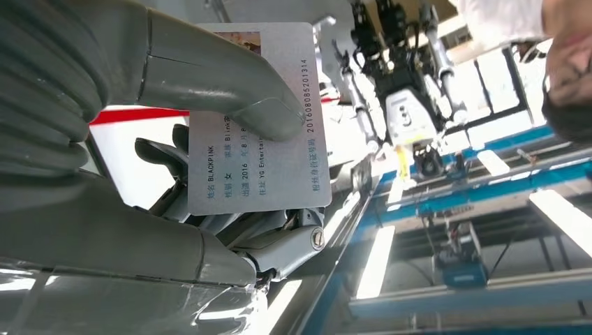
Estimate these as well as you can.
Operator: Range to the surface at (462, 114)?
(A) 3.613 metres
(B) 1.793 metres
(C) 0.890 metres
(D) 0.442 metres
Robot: B
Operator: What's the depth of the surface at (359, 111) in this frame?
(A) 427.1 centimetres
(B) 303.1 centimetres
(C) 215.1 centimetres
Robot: C
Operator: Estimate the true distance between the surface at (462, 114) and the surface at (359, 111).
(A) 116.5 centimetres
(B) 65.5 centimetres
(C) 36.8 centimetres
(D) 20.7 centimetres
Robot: B
